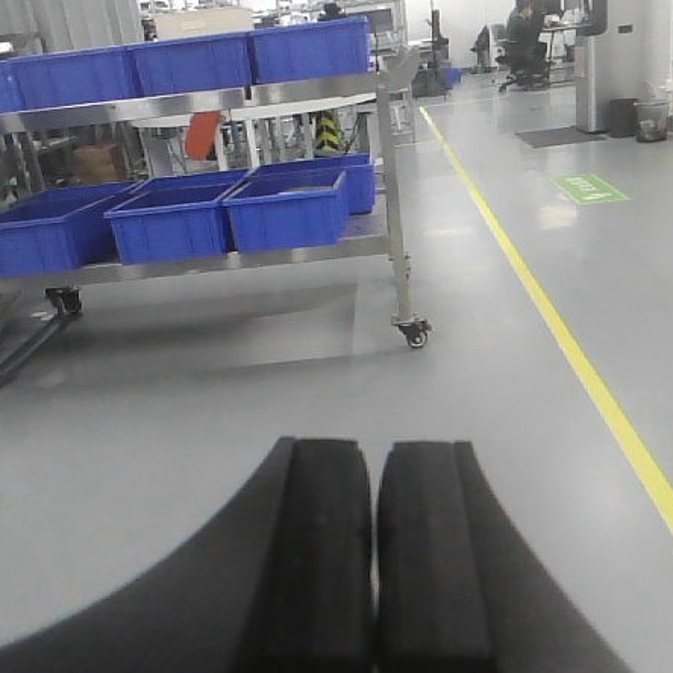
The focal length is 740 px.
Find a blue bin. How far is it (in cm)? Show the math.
Position in the image: (334, 46)
Endpoints: (252, 58), (368, 43)
Size in pixels = √((368 − 252)² + (58 − 43)²) = 117 px
True size ≈ 34.5 cm
Distance = focal length × true size / size in pixels = 740 × 34.5 / 117 = 218.2 cm
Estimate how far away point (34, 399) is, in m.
2.427
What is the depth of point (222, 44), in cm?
215.5
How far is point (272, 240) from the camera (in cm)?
223.9
